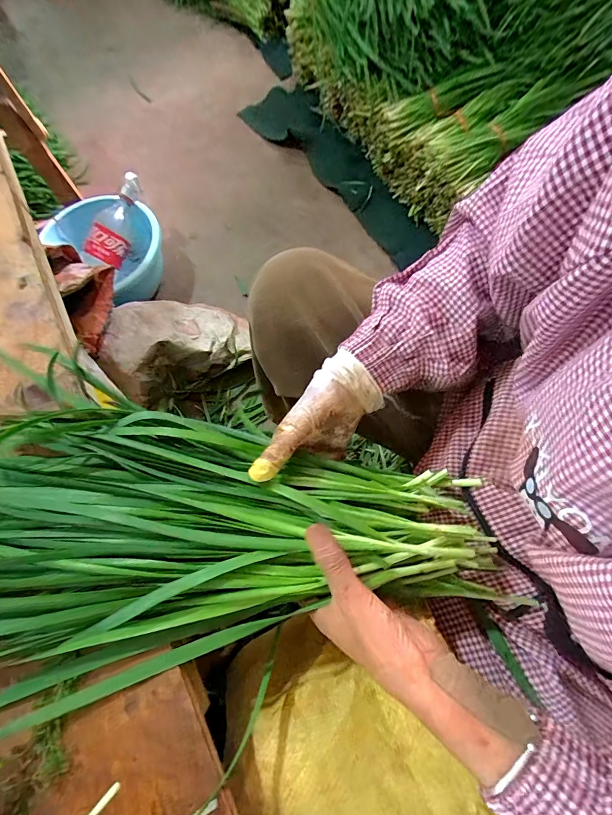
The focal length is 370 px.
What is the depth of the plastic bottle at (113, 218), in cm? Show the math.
Opposite edges: (138, 177), (100, 263)
True size ≈ 21.9 cm
Size in the image = √((138 - 100)² + (263 - 177)²) = 94 px
Depth = focal length × true size / size in the image = 370 × 21.9 / 94 = 86.2 cm
